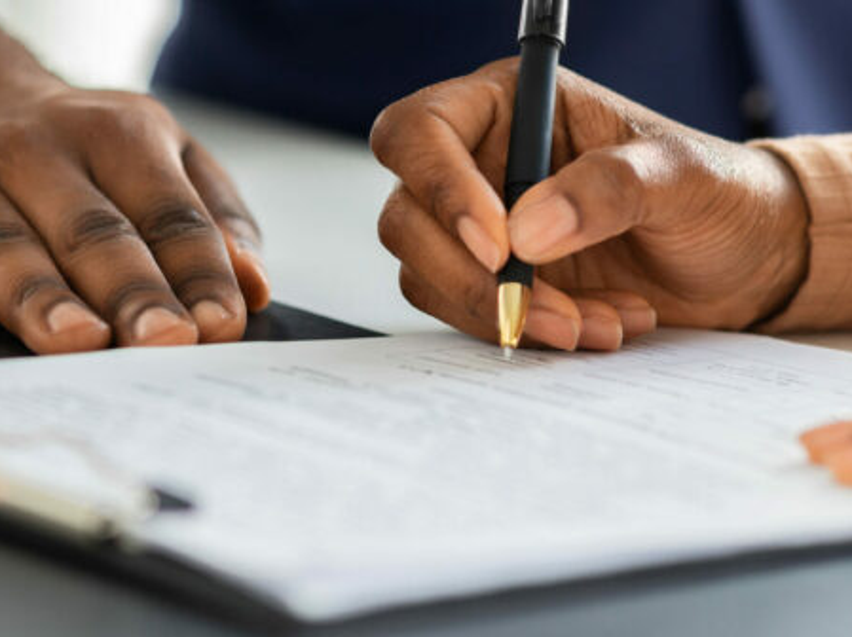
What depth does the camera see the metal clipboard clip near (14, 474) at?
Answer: ~40.4 centimeters
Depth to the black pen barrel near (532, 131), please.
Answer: ~56.7 centimeters
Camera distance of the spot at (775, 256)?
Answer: ~62.8 centimeters
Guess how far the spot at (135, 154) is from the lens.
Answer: ~60.6 centimeters
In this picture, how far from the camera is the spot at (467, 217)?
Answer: ~55.5 centimeters
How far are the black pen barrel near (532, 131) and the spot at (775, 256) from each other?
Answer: ~10.8 centimeters
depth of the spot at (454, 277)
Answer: ~57.5 centimeters
